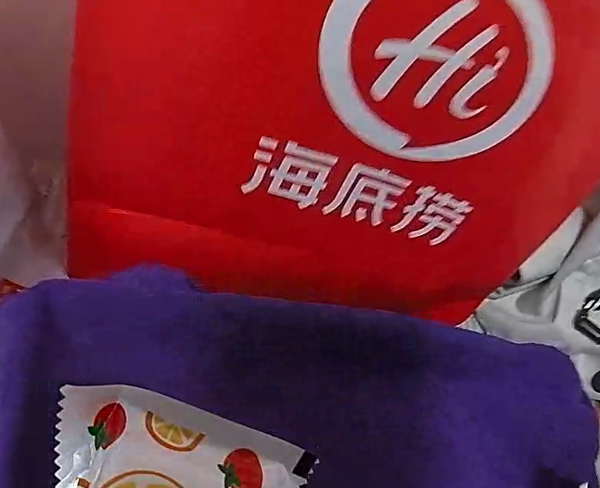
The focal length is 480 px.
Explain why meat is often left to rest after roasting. Resting lets the juices settle back through the meat, so less runs out when it is carved.
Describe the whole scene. A bright red bag printed with a round white "Hi" logo and the characters 海底捞 fills the upper part of the view. Below it is a purple cloth with a small white packet on it, decorated with strawberries and orange slices. Some white material with dark markings is partly visible at the right edge.
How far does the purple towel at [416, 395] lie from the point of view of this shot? Its depth is about 24.5 centimetres.
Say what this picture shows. A red bag with a white "Hi" logo and Chinese characters sits behind a purple cloth, with a small fruit-patterned packet lying on the cloth.
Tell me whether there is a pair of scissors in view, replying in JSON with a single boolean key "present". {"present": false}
